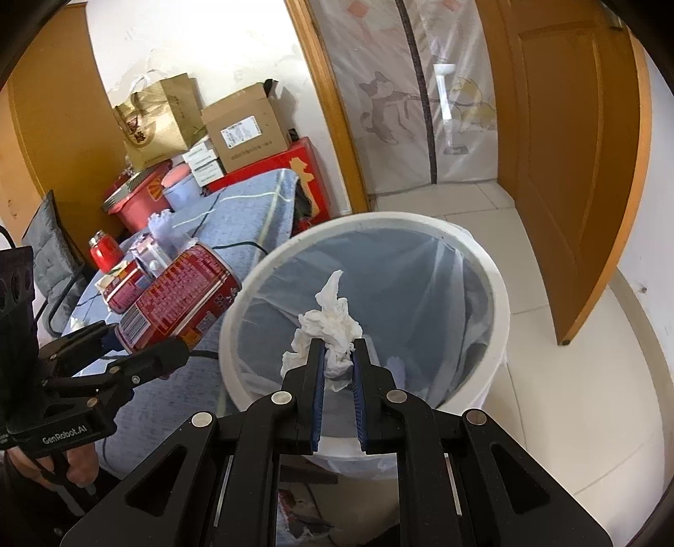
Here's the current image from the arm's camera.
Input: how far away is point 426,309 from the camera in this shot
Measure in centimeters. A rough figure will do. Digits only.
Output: 28
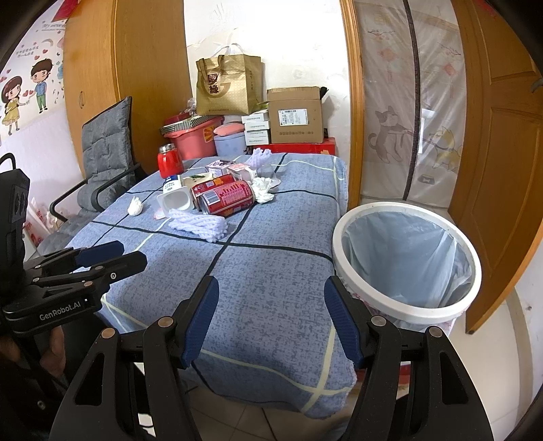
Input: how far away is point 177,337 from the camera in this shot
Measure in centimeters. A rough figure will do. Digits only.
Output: 7
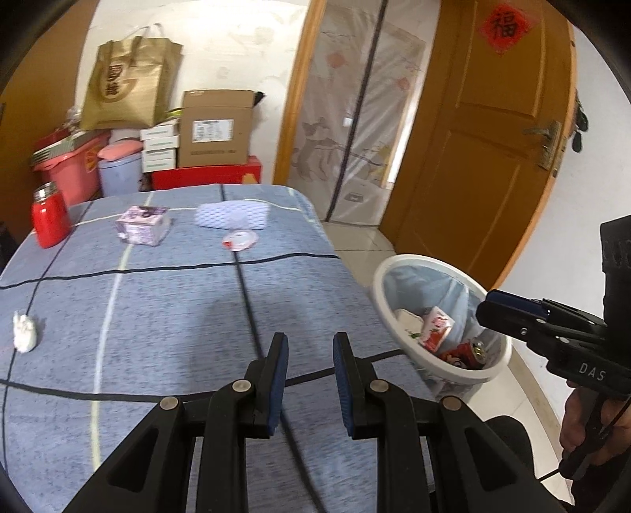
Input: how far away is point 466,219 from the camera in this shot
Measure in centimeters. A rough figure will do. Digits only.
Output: 83
